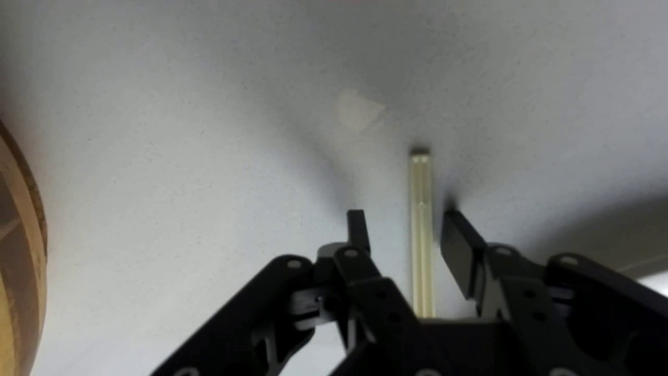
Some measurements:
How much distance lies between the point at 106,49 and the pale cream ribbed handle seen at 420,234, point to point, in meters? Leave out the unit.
0.161
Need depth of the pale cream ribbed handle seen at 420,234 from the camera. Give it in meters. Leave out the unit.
0.170
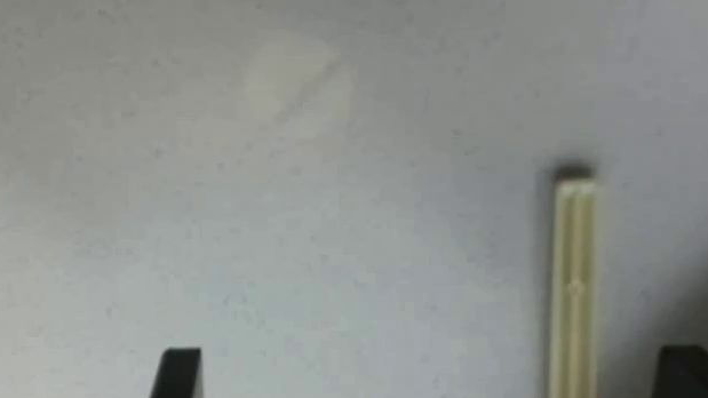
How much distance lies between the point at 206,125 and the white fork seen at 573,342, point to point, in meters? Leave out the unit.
0.089
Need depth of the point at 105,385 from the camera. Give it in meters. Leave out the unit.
0.185
